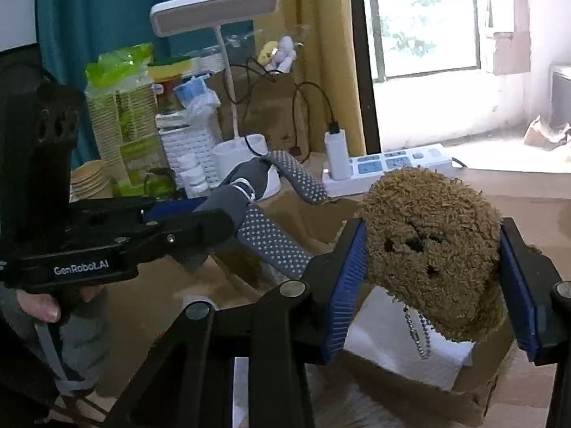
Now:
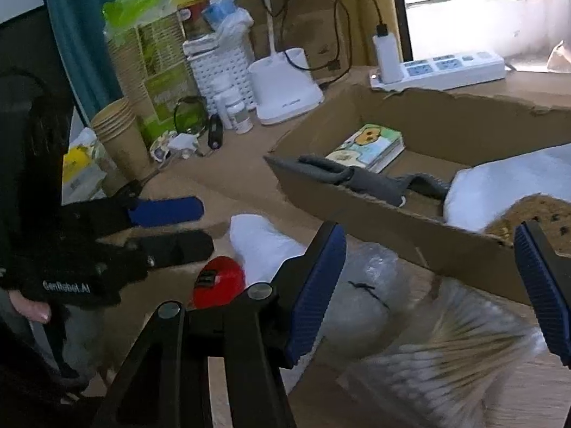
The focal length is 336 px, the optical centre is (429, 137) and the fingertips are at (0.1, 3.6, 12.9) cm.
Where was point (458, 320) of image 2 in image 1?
[349, 419]
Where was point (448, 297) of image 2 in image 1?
[346, 398]
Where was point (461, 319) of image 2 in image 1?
[352, 418]
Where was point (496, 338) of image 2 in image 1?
out of view
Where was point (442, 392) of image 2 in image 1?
out of view
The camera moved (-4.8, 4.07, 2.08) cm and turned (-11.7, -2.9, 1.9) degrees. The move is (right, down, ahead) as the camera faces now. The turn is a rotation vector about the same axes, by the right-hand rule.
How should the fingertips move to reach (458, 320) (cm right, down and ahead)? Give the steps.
In image 1: (349, 419)
Lens distortion: too large to triangulate
Estimated depth ≈ 15.3 cm
Right of the camera ≈ 1.5 cm
Down from the camera ≈ 9.4 cm
Offset = (right, down, depth) - fingertips = (1.5, 9.4, 15.3) - (0.1, 3.6, 12.9) = (1.4, 5.8, 2.4) cm
Between the fingers? no
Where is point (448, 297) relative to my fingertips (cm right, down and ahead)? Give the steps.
In image 1: (346, 398)
Lens distortion: too large to triangulate
Estimated depth ≈ 16.8 cm
Right of the camera ≈ 1.0 cm
Down from the camera ≈ 8.8 cm
Offset = (right, down, depth) - fingertips = (1.0, 8.8, 16.8) - (0.1, 3.6, 12.9) = (0.9, 5.2, 3.9) cm
Between the fingers? no
